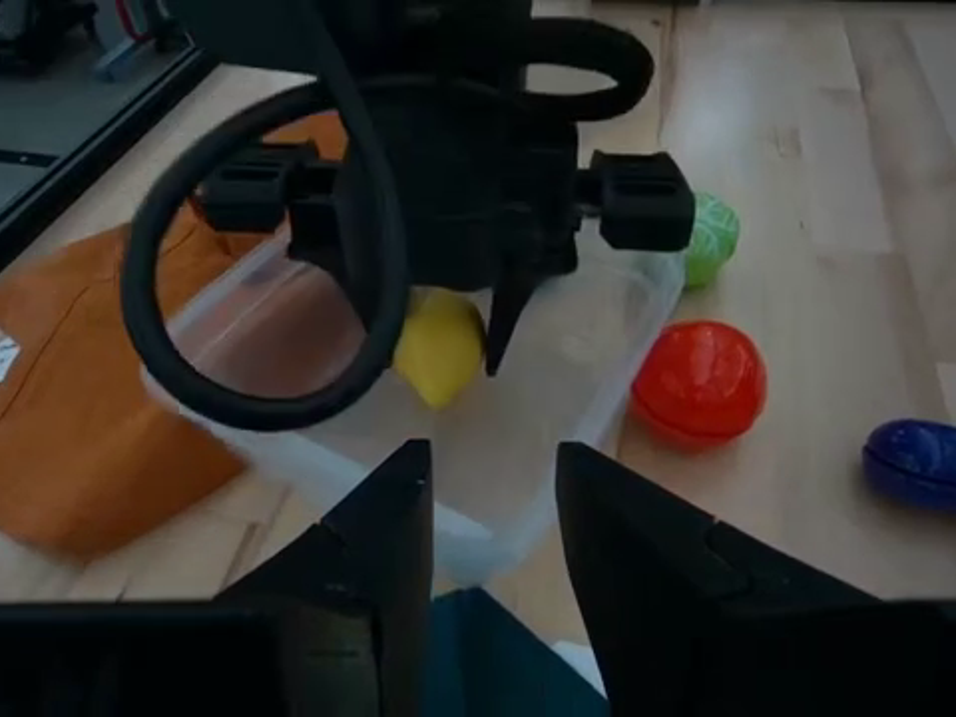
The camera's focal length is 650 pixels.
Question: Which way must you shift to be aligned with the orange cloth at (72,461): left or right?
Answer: Left

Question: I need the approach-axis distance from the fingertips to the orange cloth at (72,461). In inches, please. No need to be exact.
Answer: 6 in

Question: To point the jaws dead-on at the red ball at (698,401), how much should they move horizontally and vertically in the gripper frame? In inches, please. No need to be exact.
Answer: Right: 4 in; down: 2 in

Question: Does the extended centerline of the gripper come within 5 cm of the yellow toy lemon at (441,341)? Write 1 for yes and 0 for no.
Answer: 1

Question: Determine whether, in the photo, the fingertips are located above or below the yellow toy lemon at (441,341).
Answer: Below

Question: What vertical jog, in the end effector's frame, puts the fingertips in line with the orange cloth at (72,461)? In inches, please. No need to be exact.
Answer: Down: 3 in

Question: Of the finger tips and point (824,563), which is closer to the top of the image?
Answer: The finger tips

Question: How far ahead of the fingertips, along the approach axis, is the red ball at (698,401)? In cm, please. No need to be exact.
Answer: 14 cm

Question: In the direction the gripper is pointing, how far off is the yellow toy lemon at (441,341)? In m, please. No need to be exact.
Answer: 0.17 m

